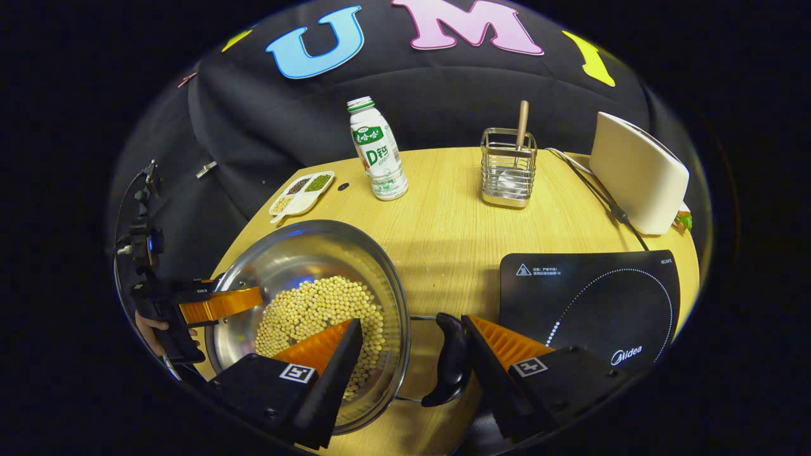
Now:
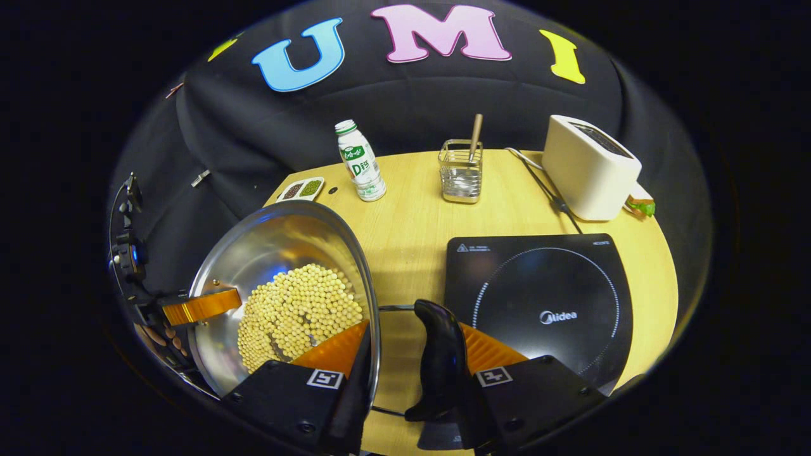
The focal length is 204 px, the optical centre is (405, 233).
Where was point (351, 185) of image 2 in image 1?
[366, 180]
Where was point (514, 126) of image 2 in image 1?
[551, 126]
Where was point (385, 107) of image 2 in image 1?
[409, 96]
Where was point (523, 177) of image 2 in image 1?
[573, 181]
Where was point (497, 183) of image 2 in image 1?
[546, 186]
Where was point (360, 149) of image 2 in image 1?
[377, 131]
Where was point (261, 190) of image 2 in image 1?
[269, 186]
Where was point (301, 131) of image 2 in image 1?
[314, 122]
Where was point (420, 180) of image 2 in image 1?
[451, 177]
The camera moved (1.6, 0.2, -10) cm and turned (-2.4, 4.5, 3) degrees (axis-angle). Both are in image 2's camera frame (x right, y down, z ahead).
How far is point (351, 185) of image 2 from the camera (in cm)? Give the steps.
Same point in image 1: (366, 180)
Lens distortion: too large to triangulate
Depth by eye ~ 52.5 cm
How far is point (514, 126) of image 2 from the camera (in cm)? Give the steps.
Same point in image 1: (551, 126)
Lens distortion: too large to triangulate
Depth by eye ~ 54.9 cm
